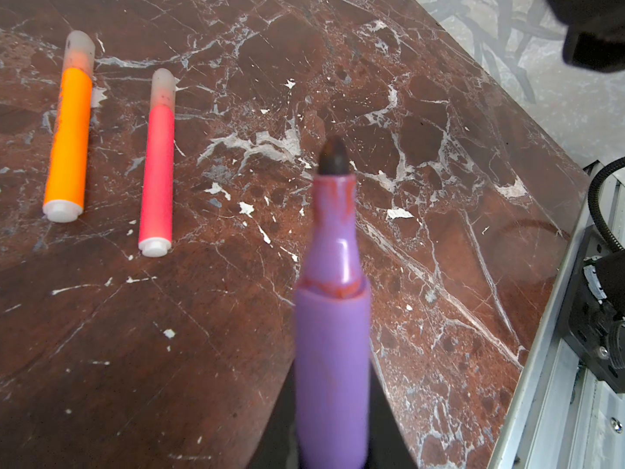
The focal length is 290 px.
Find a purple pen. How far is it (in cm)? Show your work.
Location: (333, 287)
Opposite edges: (294, 302), (370, 302)
Apparent size = 370 - 294 = 76 px
Real size: about 1.4 cm
Distance from the camera = focal length * real size / apparent size = 290 * 1.4 / 76 = 5.3 cm
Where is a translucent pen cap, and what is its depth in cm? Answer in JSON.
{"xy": [79, 53], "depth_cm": 19.5}
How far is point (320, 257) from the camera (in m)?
0.053
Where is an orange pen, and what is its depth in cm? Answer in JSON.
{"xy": [67, 162], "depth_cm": 15.9}
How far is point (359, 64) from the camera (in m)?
0.359
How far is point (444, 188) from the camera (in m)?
0.307
